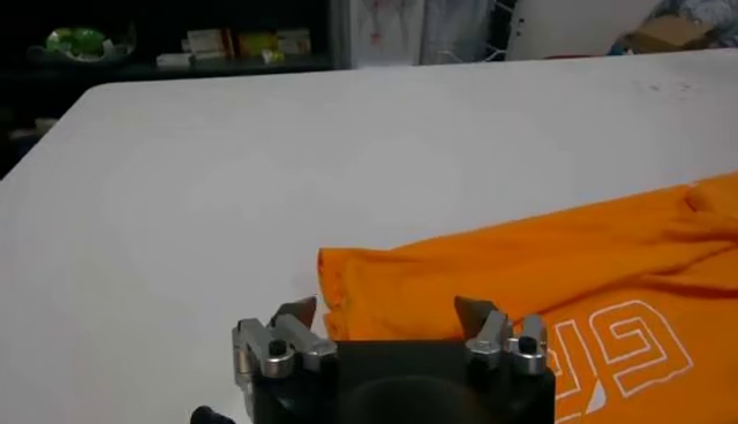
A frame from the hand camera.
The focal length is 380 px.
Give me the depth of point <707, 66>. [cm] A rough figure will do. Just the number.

67

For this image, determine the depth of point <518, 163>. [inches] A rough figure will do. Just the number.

16

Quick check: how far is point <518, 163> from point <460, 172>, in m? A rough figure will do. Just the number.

0.07

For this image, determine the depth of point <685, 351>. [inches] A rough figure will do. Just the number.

10

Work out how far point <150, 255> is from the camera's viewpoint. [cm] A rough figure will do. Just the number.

31

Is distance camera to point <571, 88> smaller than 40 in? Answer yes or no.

yes

